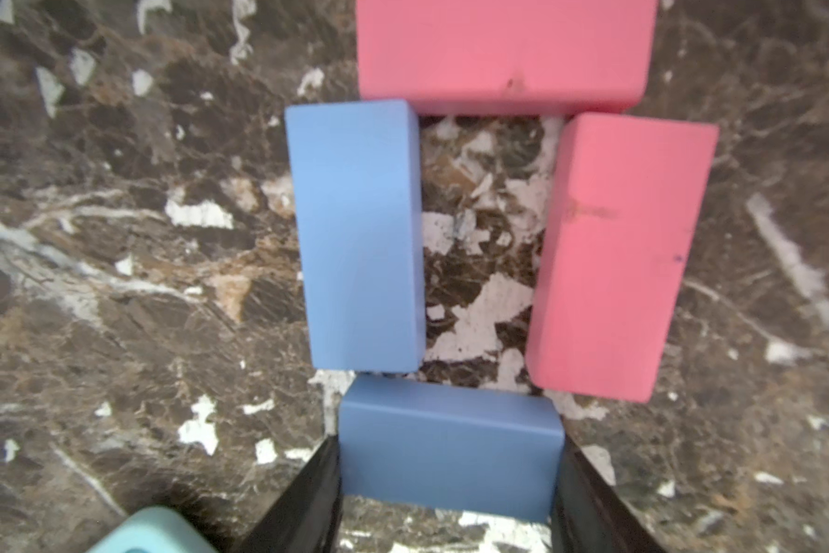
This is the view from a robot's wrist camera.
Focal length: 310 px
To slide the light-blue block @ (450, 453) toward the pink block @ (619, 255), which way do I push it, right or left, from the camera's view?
right
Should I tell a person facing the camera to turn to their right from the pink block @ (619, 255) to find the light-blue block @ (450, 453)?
yes
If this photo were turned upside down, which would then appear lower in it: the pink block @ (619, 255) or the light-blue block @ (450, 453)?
the pink block
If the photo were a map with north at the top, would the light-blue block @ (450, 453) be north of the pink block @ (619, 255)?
no
